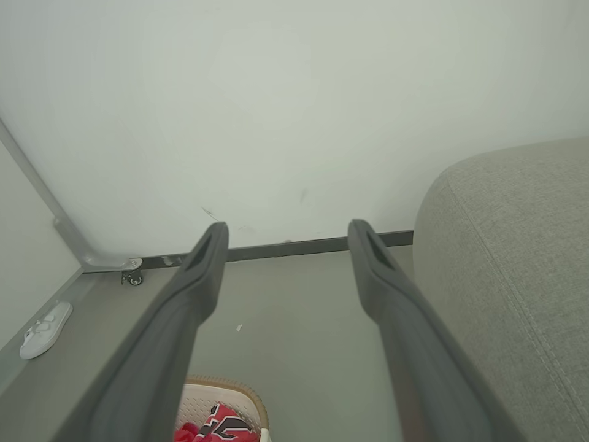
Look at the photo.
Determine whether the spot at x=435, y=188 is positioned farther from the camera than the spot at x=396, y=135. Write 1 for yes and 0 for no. 0
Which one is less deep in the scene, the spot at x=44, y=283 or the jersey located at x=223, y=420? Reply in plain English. The jersey located at x=223, y=420 is closest.
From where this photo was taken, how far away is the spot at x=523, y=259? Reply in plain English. I'd say 10.8 inches.
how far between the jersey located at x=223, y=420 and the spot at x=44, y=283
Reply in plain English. Just about 26.9 inches.
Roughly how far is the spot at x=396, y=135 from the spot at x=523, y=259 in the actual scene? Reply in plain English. Close to 16.5 inches.
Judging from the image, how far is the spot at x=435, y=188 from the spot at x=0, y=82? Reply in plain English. I'd say 37.2 inches.
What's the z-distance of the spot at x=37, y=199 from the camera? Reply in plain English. It's roughly 30.5 inches from the lens.
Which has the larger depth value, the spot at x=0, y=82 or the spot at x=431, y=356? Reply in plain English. I think the spot at x=0, y=82.
